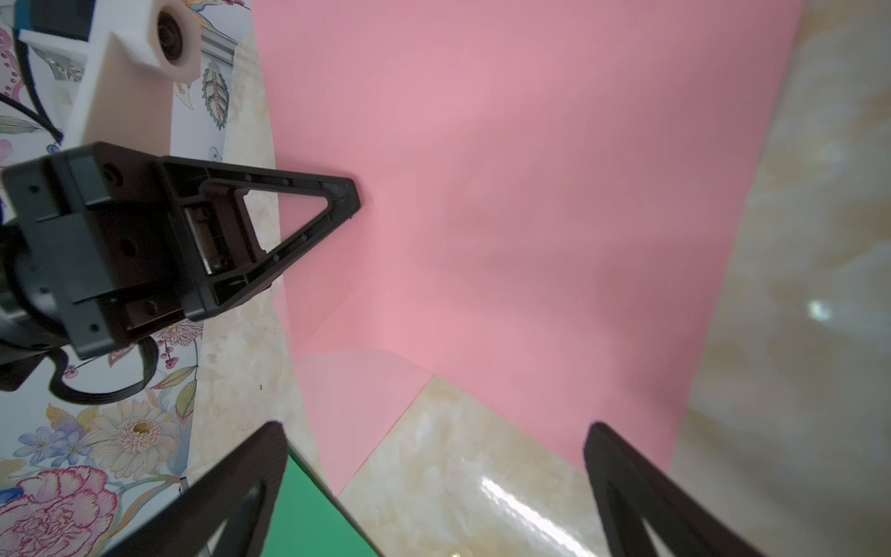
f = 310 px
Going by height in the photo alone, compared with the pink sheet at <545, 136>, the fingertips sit lower.
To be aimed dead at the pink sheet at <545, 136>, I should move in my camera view up.
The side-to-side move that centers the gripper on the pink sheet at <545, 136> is 0.046 meters right.
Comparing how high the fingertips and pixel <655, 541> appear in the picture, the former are higher.
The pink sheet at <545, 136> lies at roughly 0.133 meters from the camera.
